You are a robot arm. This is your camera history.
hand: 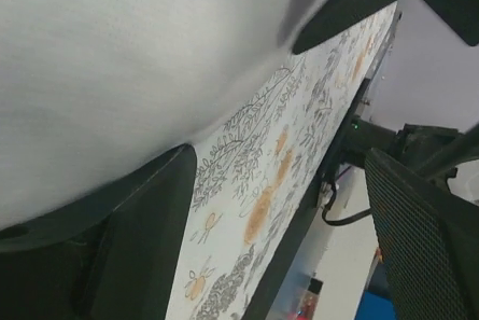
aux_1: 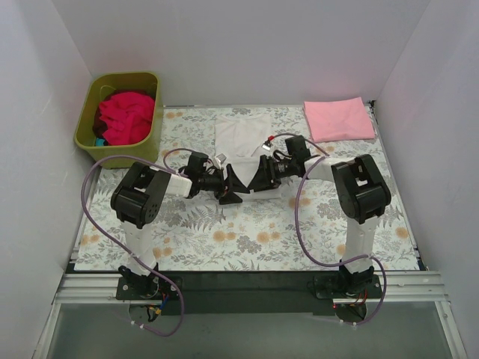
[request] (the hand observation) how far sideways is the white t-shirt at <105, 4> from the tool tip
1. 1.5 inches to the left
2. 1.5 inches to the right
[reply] 1
